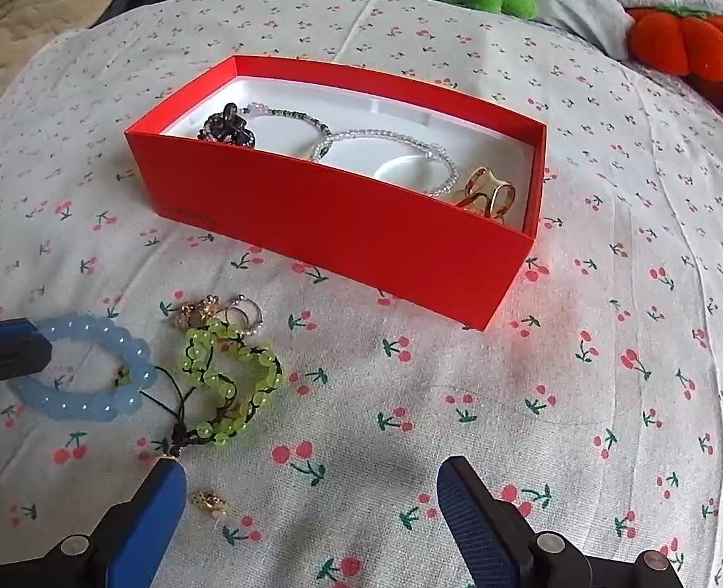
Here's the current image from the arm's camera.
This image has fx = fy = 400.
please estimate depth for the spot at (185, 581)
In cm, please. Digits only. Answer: 9.1
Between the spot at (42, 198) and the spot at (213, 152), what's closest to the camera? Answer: spot at (213, 152)
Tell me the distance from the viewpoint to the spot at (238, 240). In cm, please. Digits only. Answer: 18.5
